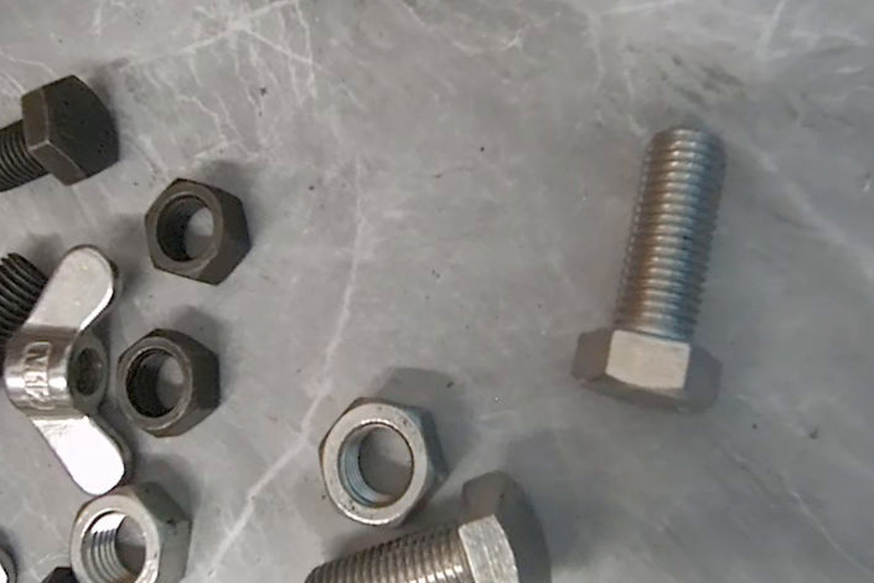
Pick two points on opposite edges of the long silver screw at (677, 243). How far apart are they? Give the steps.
Real size ≈ 5.1 cm
Opposite edges: (638, 402), (705, 132)
Size in the image = √((705 - 638)² + (402 - 132)²) = 278 px
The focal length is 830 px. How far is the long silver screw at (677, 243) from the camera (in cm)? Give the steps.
Distance from the camera = focal length · real size / size in the image = 830 · 5.1 / 278 = 15.2 cm
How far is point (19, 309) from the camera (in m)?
0.20
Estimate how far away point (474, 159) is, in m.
0.19
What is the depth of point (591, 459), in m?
0.17
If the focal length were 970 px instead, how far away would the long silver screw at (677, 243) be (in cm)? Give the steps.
Distance from the camera = focal length · real size / size in the image = 970 · 5.1 / 278 = 17.8 cm
